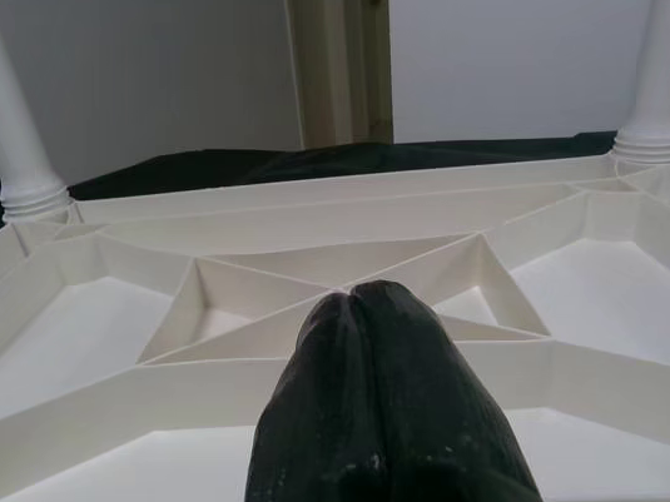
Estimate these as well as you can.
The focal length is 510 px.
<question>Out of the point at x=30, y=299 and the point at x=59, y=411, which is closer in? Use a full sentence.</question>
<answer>Comparing the point at x=30, y=299 with the point at x=59, y=411, the nearer to the camera is the point at x=59, y=411.</answer>
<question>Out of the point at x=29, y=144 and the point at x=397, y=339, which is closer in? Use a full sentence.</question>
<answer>Comparing the point at x=29, y=144 with the point at x=397, y=339, the nearer to the camera is the point at x=397, y=339.</answer>
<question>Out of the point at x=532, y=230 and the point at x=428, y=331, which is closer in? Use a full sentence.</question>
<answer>Comparing the point at x=532, y=230 with the point at x=428, y=331, the nearer to the camera is the point at x=428, y=331.</answer>
